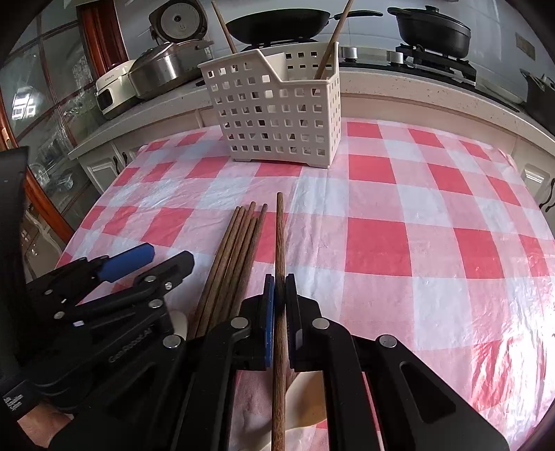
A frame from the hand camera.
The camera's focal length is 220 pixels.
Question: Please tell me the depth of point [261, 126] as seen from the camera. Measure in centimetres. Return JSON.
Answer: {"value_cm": 23.5}

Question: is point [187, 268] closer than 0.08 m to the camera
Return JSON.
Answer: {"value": false}

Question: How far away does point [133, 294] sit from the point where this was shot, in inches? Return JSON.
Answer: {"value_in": 3.6}

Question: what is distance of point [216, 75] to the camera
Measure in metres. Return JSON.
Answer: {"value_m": 0.195}

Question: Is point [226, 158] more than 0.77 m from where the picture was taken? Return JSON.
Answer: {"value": false}

